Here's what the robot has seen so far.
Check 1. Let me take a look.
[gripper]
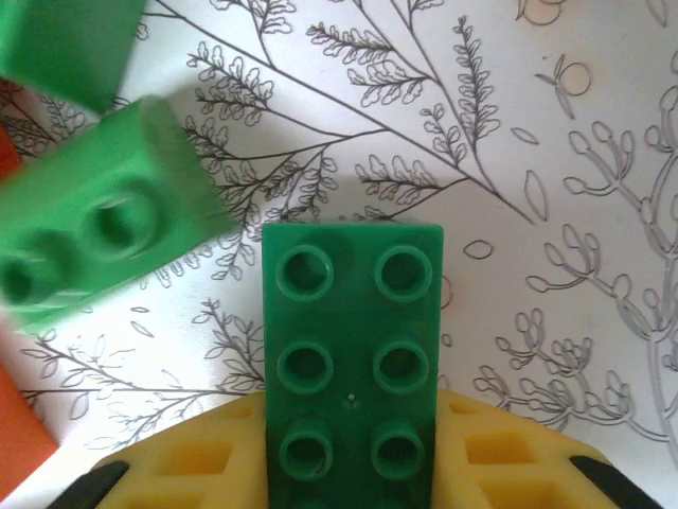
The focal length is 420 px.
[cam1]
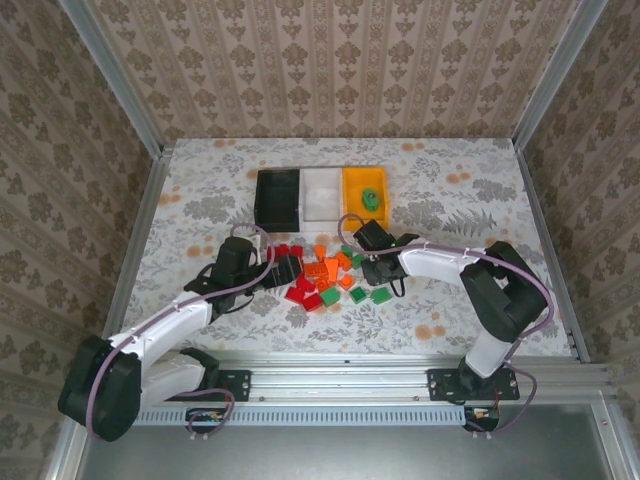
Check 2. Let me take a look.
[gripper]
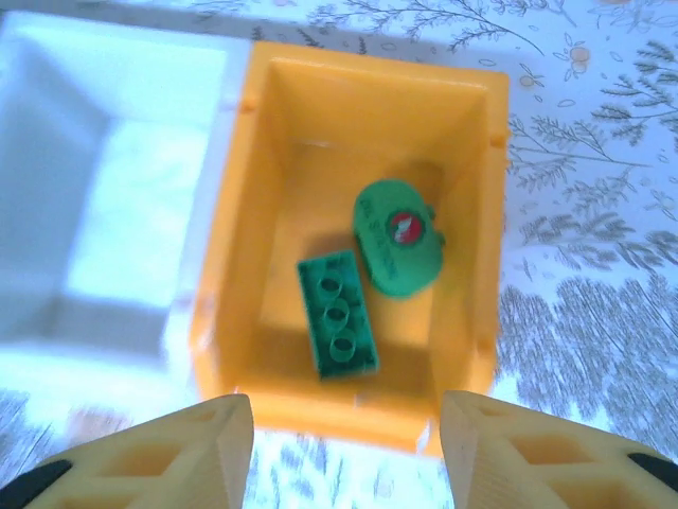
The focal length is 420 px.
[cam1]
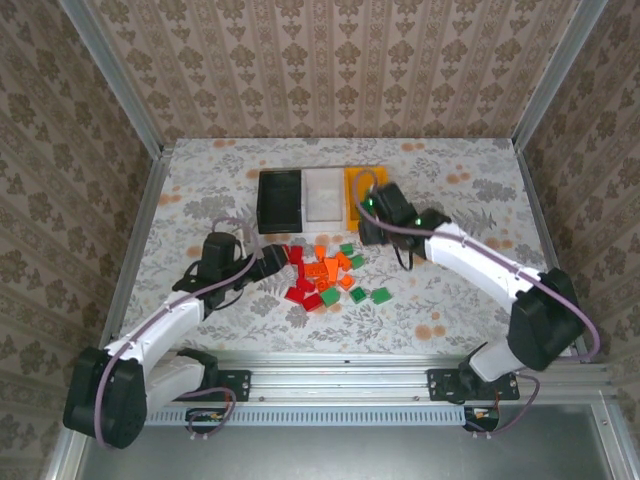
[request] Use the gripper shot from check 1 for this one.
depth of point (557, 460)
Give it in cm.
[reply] approximately 6.1 centimetres
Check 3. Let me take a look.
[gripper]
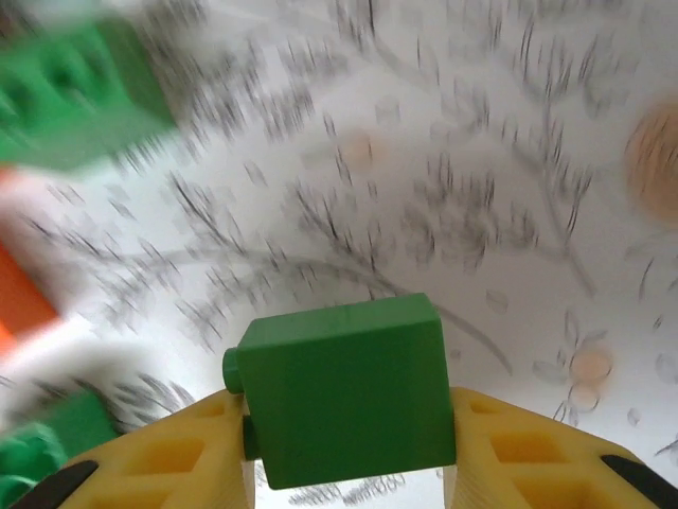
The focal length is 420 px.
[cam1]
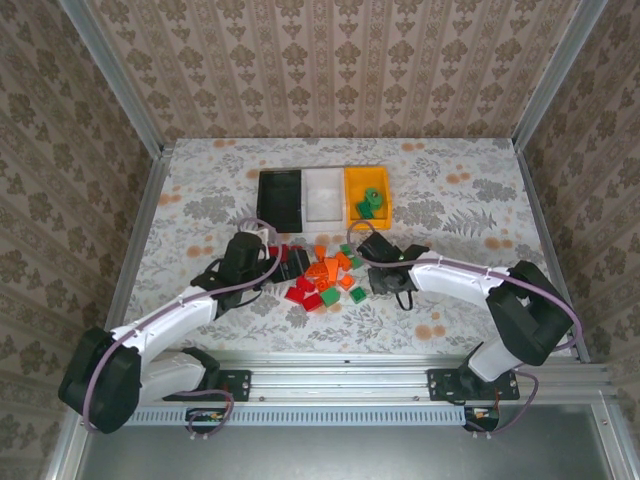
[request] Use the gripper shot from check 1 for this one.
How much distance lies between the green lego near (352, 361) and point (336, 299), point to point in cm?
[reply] approximately 1.1 centimetres
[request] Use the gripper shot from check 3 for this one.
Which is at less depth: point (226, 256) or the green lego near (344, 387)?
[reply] the green lego near (344, 387)
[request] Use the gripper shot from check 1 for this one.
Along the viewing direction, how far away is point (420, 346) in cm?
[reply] approximately 7.2 centimetres
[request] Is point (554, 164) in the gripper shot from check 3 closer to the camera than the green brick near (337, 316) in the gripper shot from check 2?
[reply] yes
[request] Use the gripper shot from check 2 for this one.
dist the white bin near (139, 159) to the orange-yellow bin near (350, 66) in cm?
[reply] approximately 15.4 centimetres
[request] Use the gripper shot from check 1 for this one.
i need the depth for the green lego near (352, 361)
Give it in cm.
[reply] approximately 7.2 centimetres
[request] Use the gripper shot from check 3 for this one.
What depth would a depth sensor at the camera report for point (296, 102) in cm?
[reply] approximately 11.1 centimetres
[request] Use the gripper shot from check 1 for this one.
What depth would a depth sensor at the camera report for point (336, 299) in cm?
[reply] approximately 7.0 centimetres
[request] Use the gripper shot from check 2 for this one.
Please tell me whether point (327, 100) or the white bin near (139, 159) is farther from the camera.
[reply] the white bin near (139, 159)
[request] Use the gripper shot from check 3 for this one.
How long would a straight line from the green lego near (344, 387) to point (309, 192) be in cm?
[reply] approximately 5.6 centimetres
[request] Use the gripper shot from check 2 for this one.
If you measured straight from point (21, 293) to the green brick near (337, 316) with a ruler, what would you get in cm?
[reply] approximately 16.7 centimetres
